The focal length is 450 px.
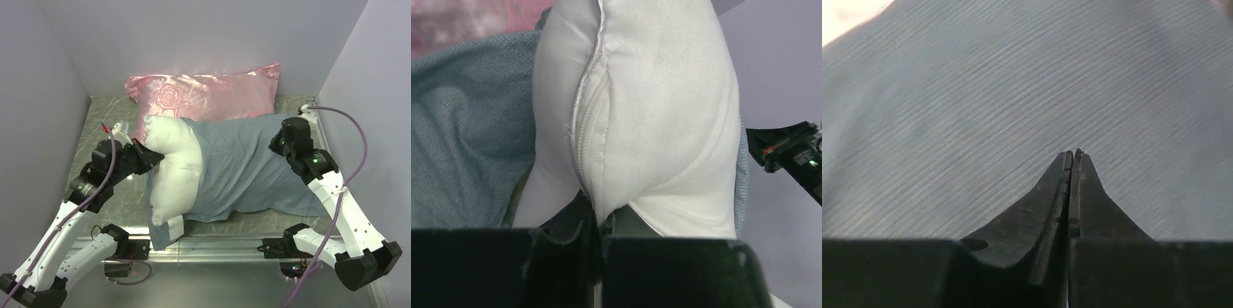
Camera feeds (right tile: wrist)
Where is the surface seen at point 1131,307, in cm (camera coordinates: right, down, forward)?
(0.7, 1.1, 3.1)

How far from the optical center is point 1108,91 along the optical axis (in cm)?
23.6

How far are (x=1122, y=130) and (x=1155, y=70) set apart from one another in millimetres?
40

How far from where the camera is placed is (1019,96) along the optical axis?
0.771ft

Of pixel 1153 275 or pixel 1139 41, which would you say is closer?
pixel 1153 275

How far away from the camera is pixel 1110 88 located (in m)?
0.237

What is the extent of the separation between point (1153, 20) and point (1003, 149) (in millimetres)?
114

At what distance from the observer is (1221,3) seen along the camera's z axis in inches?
13.80

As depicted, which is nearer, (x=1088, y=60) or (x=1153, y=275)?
(x=1153, y=275)

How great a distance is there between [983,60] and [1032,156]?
0.058 meters

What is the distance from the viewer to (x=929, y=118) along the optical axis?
23.7cm

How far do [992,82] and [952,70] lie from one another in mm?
23

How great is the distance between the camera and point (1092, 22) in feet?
0.786

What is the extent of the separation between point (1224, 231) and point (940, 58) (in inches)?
7.36

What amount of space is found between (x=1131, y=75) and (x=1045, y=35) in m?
0.053

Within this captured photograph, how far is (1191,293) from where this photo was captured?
31 millimetres

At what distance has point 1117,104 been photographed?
237 millimetres

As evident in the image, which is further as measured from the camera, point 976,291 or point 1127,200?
point 1127,200

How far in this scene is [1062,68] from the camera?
23.6 cm

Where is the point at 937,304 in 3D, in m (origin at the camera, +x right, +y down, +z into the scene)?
(-0.006, 0.011, 0.034)

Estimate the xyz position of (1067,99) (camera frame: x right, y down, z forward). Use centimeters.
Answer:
(2.1, -2.9, 23.5)
